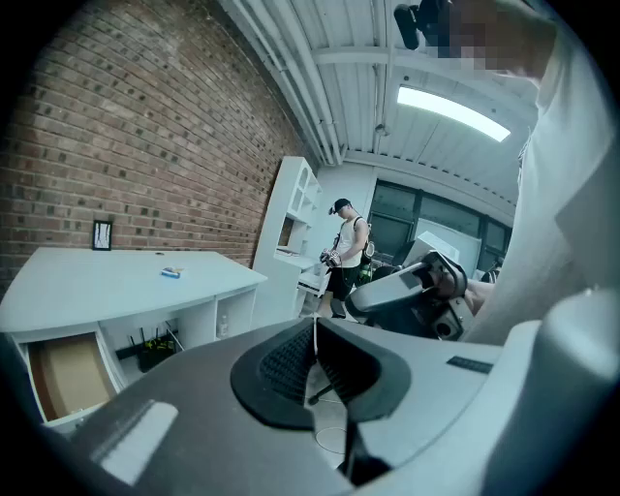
Query: Which of the spot at 416,158 and the spot at 271,317 is at the greater distance from the camera? Answer in a sentence.
Result: Measured from the camera, the farther of the spot at 416,158 and the spot at 271,317 is the spot at 416,158.
Query: Give the 3D distance separating the spot at 315,171 and the spot at 254,230. Answer in a sentence.
Result: Taking depth into account, the spot at 315,171 and the spot at 254,230 are 6.1 feet apart.
Query: Quick one: depth of the spot at 292,262? Answer in a sentence.
Result: Relative to the camera, the spot at 292,262 sits at a depth of 5.3 feet.
Query: Looking at this photo, what's the depth of the spot at 315,171? Answer in a sentence.
Result: The depth of the spot at 315,171 is 9.0 feet.
Query: the depth at the spot at 420,264? Answer in a sentence.
Result: The z-distance from the camera to the spot at 420,264 is 0.5 feet.
Query: Please tell me whether the spot at 433,220 or the spot at 254,230 is farther from the camera. Answer in a sentence.
Result: Of the spot at 433,220 and the spot at 254,230, the more distant from the viewpoint is the spot at 433,220.
